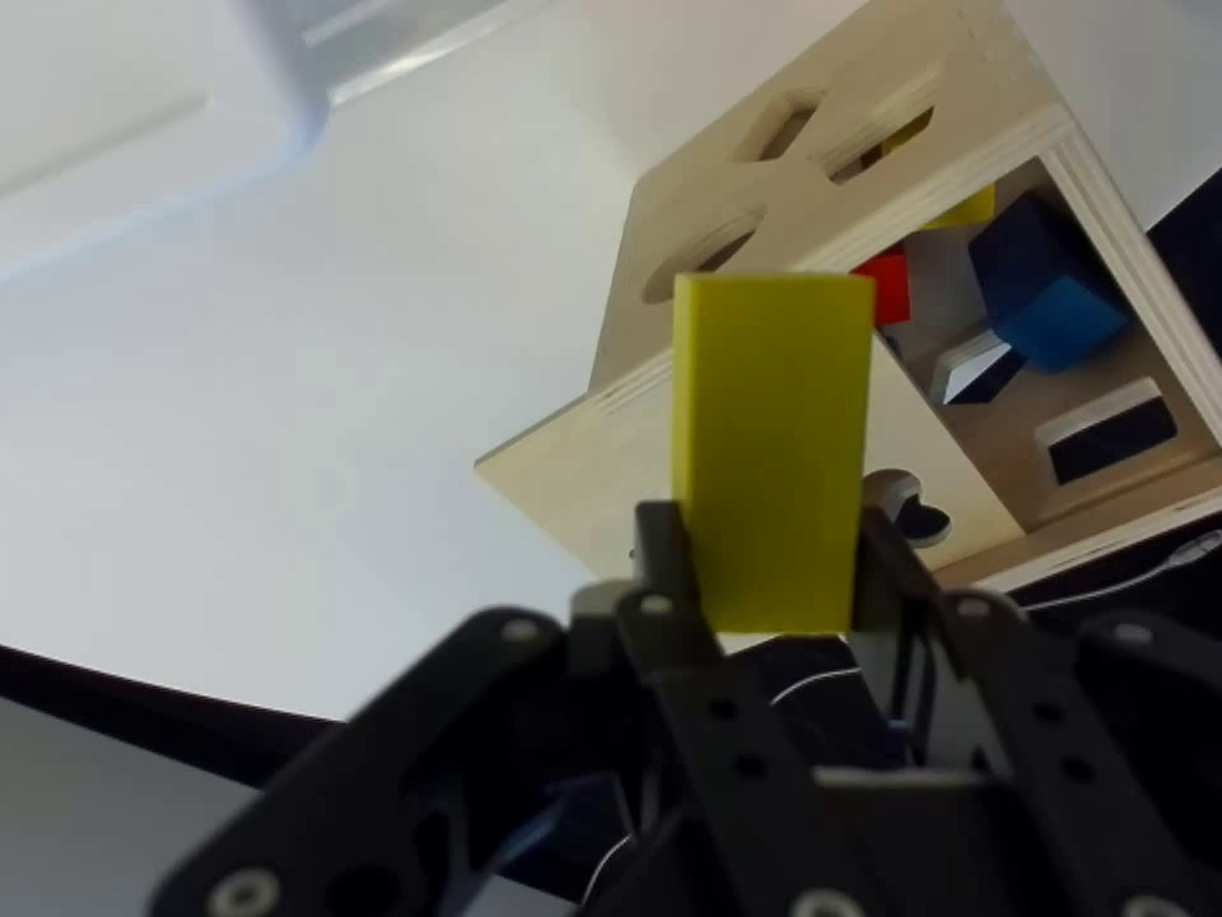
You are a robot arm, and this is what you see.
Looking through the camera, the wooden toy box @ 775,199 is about 27.4 cm away.
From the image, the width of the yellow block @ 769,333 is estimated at 3.1 cm.
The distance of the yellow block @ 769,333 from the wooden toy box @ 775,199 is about 13.9 cm.
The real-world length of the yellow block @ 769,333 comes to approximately 5.9 cm.
